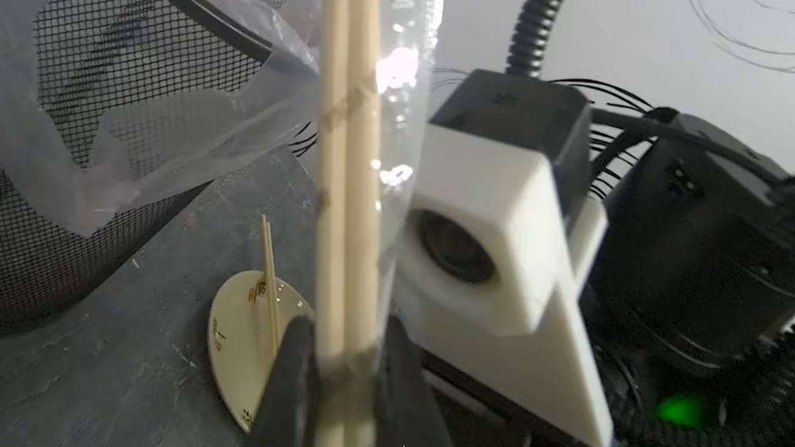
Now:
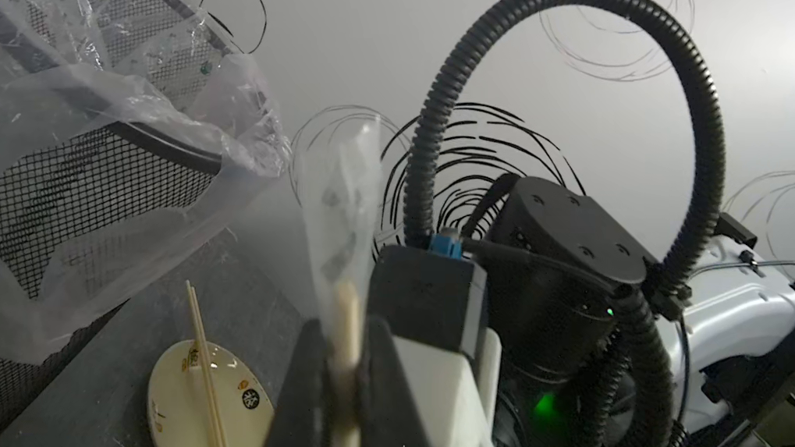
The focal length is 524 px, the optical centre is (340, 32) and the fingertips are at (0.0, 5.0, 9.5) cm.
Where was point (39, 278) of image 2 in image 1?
[89, 148]
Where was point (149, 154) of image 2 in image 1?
[196, 25]
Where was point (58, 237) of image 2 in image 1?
[108, 106]
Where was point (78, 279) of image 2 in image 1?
[127, 156]
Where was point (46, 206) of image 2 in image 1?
[96, 70]
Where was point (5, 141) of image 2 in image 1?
out of view
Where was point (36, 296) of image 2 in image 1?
[84, 164]
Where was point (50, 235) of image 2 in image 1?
[99, 103]
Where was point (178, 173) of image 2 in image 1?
[226, 53]
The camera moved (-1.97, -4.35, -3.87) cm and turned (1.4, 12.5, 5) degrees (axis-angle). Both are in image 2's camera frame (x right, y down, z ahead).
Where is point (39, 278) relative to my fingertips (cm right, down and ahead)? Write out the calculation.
Match in image 1: (89, 148)
Lens distortion: small
With the camera's turn undone = (89, 148) rotated by (-1.4, -12.5, -5) degrees = (-59, 210)
Shift in x = -59 - 39 = -98 px
Pixels from centre = -59 - 340 = -399 px
Depth = (focal length * move right - pixels from centre * move ahead) / shift = (524 * (-1.97) - (-399) * (-3.87)) / (-98) = (-1032.28 - 1544.13) / (-98) = -2576.41 / (-98) = 26.3 cm
Right of the camera: about -15.2 cm
Down from the camera: about 11.5 cm
Offset = (right, down, depth) - fingertips = (-15.2, 11.5, 26.3) - (0.0, 5.0, 9.5) = (-15.2, 6.5, 16.8) cm
Between the fingers? no
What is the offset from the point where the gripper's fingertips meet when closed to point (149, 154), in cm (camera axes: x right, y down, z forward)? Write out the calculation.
Match in image 1: (196, 25)
Lens distortion: small, but non-square pixels can throw off triangulation
Depth by eye: about 24.3 cm
Right of the camera: about -8.9 cm
Down from the camera: about 5.3 cm
Offset = (right, down, depth) - fingertips = (-8.9, 5.3, 24.3) - (0.0, 5.0, 9.5) = (-8.9, 0.3, 14.8) cm
Between the fingers? no
